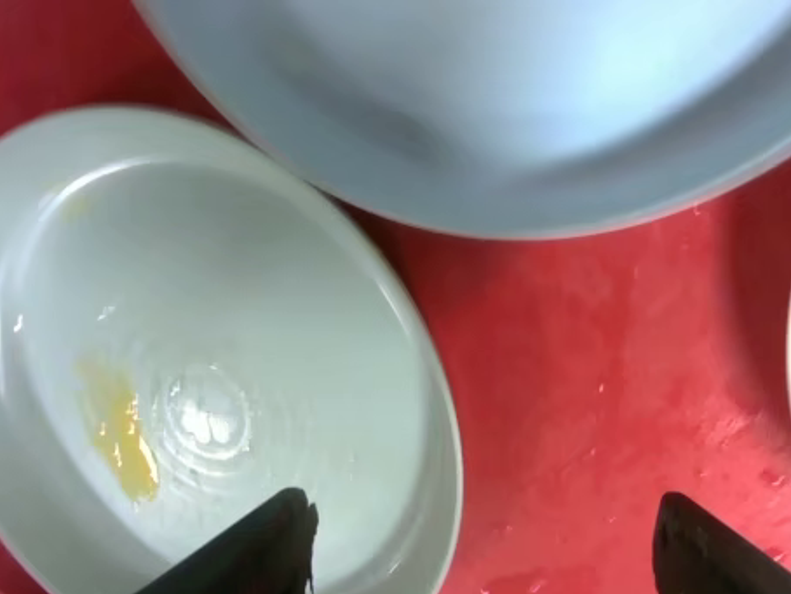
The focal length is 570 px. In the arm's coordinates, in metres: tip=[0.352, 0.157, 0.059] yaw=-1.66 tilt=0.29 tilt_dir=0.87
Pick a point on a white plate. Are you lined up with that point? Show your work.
White plate: pixel (154, 277)
Spot straight below the gripper: (536, 375)
Offset right in the picture ≈ -0.123 m
Offset up in the picture ≈ 0.021 m
Picture right, in the arm's axes = (cos(yaw), sin(yaw)) = (cos(-1.66), sin(-1.66)) = (-0.089, -0.996)
Picture up, in the arm's axes = (-sin(yaw), cos(yaw)) = (0.996, -0.089)
Move = offset right * picture right + offset up * picture up = -0.123 * (-0.089, -0.996) + 0.021 * (0.996, -0.089) = (0.032, 0.121) m
Goal = tip + move = (0.352, 0.157) + (0.032, 0.121) = (0.384, 0.278) m
Length of the move = sqrt(0.032^2 + 0.121^2) = 0.125 m
Lined up (within 0.02 m)? 0.125 >= 0.02, so no
